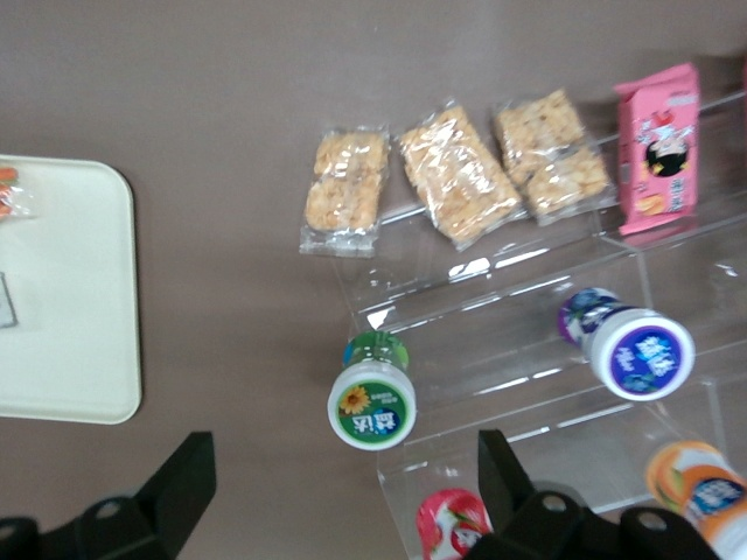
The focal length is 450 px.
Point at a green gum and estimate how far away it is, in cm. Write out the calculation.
Position in the image: (375, 391)
Opposite edges: (330, 391), (414, 391)
Span in pixels = 414 - 330 = 84 px
Actual span ≈ 5.2 cm
Depth = focal length · actual span / span in pixels = 450 · 5.2 / 84 = 27.9 cm
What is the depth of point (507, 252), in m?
0.42
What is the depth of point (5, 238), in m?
0.43
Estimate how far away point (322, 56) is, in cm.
39.5
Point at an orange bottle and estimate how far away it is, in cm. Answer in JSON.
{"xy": [699, 492], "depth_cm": 26.1}
